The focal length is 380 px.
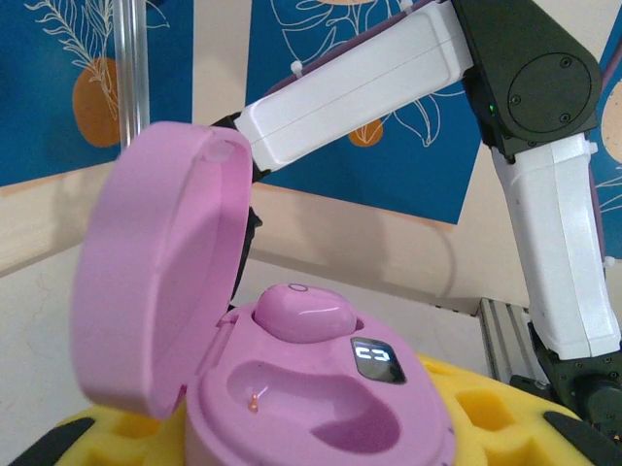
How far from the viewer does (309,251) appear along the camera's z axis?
0.770 m

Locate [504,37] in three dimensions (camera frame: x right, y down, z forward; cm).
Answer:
(12.2, -12.3, 23.9)

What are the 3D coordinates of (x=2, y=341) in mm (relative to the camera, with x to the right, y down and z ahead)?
(-366, 131, 448)

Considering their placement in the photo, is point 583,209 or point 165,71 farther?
point 165,71

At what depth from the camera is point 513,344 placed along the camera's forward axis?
0.574 meters

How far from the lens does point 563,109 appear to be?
0.815 ft

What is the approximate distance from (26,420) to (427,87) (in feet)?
1.513

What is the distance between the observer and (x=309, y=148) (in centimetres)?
31.0

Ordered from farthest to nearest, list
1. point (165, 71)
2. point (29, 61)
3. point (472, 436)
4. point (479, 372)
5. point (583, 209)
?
point (165, 71) > point (29, 61) > point (479, 372) > point (583, 209) > point (472, 436)

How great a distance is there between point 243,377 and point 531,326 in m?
0.406

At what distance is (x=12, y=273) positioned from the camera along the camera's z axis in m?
0.578

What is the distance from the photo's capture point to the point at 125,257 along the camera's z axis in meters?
0.048

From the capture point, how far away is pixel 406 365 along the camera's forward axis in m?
0.070

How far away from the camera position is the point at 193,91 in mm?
732

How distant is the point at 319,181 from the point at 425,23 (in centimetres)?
46.5

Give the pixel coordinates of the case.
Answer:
[195,291]

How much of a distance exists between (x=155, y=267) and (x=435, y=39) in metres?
0.273

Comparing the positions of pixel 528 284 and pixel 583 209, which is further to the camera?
pixel 528 284
